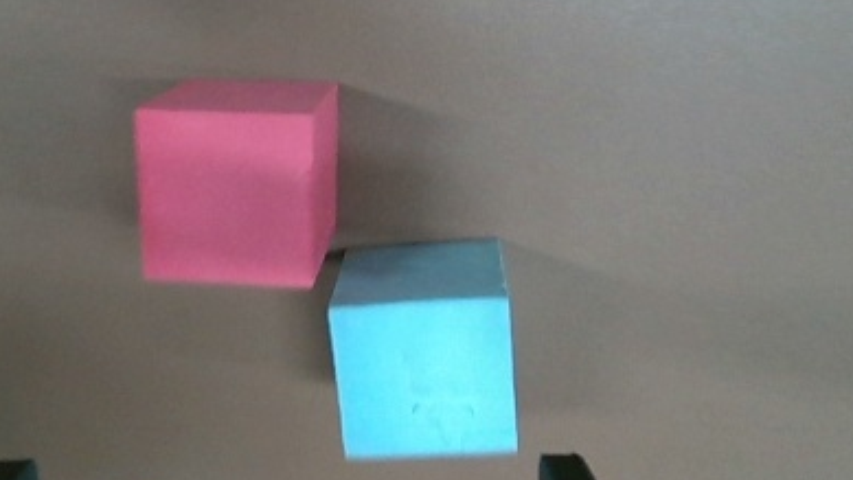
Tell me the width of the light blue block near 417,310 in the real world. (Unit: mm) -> approximately 61 mm
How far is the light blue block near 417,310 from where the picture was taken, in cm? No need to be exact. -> approximately 29 cm
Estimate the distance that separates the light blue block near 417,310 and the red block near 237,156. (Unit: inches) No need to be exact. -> approximately 3 in
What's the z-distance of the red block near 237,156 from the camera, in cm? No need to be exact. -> approximately 28 cm
